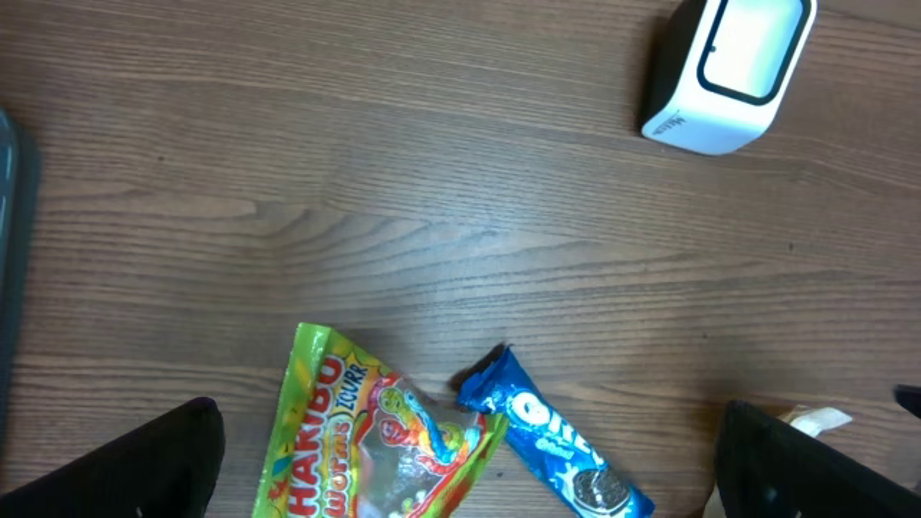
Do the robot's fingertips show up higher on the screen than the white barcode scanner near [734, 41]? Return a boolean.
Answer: false
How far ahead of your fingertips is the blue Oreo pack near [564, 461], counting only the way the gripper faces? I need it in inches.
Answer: roughly 7.0 inches
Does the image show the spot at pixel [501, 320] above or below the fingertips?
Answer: above
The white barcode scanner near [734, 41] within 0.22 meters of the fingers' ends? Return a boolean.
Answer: false
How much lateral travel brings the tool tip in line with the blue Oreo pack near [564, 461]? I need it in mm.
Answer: 77 millimeters right
